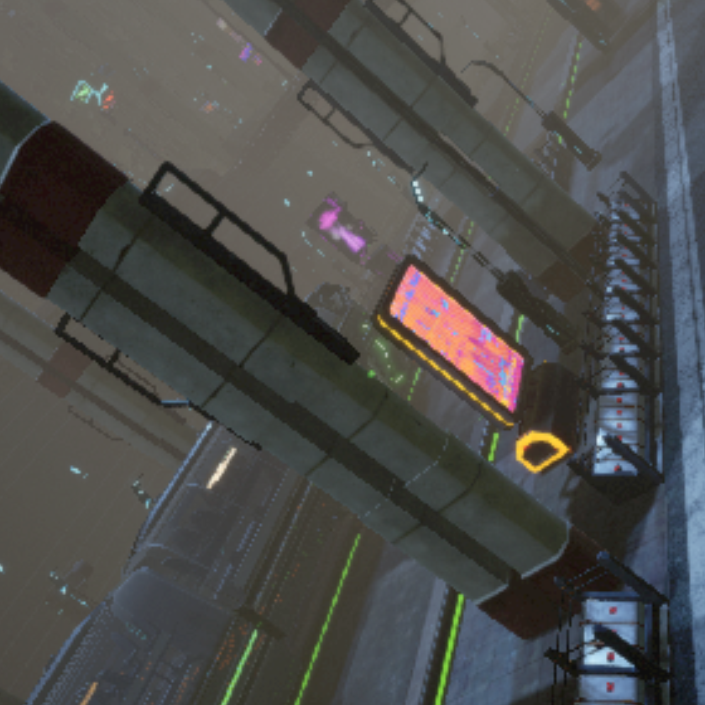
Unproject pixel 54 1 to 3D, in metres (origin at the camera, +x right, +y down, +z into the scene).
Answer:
(-23.36, -28.02, 68.17)

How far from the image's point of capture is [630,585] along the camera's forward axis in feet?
35.4

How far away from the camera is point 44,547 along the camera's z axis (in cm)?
3785

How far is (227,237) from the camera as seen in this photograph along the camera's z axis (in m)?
57.1

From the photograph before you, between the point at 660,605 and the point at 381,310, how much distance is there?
23.9 feet

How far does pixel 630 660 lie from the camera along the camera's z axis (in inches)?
389

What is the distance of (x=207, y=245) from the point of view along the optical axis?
10.6m

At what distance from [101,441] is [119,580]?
293 inches

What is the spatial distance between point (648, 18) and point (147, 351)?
3350 centimetres

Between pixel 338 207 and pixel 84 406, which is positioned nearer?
pixel 84 406

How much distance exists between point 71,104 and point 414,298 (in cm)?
4876

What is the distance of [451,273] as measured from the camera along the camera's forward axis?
129ft

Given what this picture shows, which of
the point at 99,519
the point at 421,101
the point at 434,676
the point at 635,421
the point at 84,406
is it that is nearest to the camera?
the point at 635,421

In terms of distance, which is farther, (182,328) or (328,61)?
(328,61)

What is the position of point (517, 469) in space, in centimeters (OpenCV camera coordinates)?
(374, 262, 1758)

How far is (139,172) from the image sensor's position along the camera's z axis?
76743 millimetres

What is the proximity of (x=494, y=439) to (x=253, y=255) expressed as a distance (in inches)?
1520

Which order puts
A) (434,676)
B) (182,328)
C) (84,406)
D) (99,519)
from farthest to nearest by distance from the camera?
(99,519) > (84,406) > (434,676) > (182,328)

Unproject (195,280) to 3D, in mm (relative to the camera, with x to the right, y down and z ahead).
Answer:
(-1939, -902, 10583)

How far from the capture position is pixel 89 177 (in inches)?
406

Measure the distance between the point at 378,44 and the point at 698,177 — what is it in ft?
28.1

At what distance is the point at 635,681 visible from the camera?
32.8 ft
